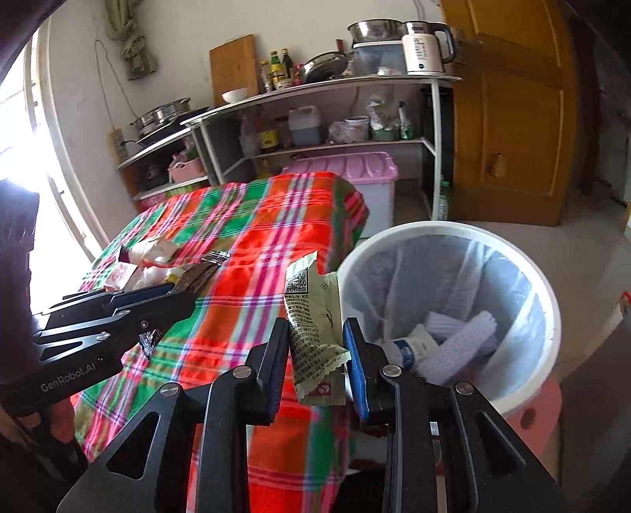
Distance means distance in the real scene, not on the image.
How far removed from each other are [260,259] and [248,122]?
1.149m

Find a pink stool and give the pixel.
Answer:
(540, 410)

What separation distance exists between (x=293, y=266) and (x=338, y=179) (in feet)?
1.300

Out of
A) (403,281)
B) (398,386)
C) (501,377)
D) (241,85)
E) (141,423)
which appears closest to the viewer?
(141,423)

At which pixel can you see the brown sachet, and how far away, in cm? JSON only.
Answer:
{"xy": [203, 270], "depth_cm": 15.1}

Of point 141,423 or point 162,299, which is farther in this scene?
point 162,299

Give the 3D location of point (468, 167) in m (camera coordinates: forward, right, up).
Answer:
(0.902, 0.726, 0.458)

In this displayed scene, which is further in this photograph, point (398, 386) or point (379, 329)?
point (379, 329)

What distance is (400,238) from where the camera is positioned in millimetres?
285

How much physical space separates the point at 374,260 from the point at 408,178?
1.217 meters

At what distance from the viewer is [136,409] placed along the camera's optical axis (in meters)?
0.155

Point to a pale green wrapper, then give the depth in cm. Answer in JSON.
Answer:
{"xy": [312, 316], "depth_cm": 12.2}

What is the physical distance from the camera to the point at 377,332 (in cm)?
32.8

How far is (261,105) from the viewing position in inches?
41.61

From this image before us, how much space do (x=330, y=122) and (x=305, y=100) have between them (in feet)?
0.612

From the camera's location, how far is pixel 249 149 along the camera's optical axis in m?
1.206

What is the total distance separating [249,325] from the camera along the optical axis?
0.220m

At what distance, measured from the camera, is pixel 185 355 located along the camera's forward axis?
0.657 ft

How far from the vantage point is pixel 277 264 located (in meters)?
0.277

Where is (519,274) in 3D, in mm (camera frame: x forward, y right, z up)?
(208, 240, -10)
